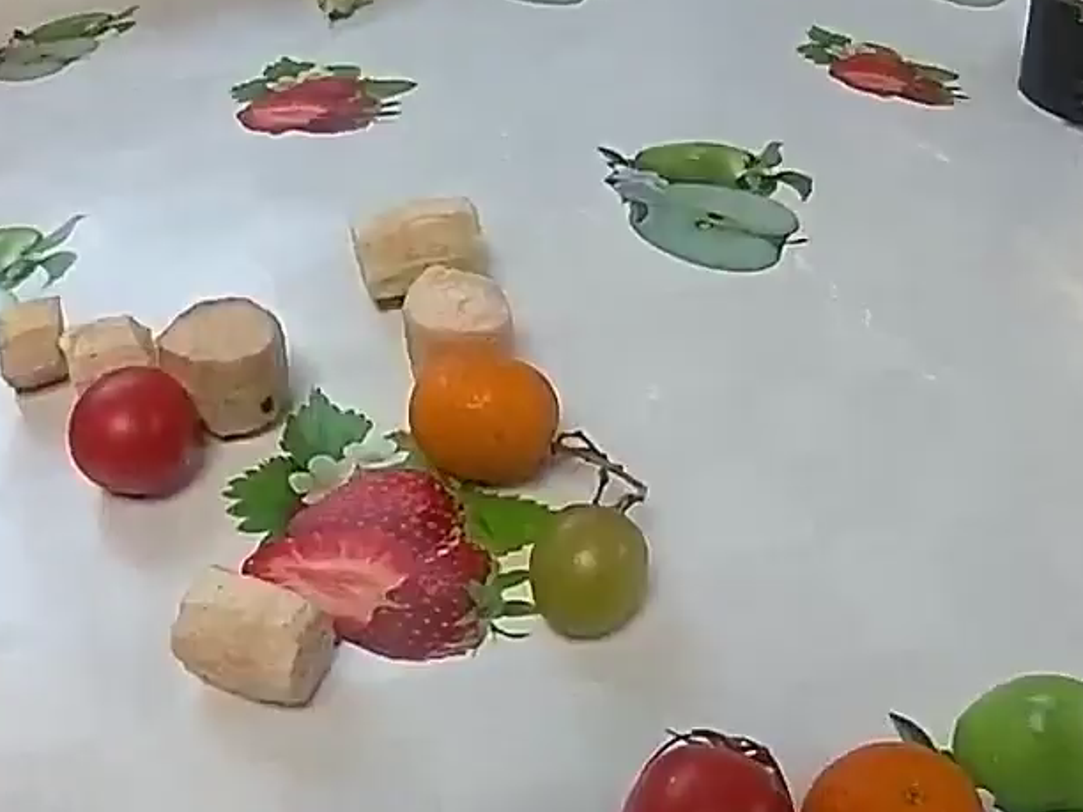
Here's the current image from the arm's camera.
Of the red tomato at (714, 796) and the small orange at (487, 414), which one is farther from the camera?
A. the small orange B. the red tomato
A
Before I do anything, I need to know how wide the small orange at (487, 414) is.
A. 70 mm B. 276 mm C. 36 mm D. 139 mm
C
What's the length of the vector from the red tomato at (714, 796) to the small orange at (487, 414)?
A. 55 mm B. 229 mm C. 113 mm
C
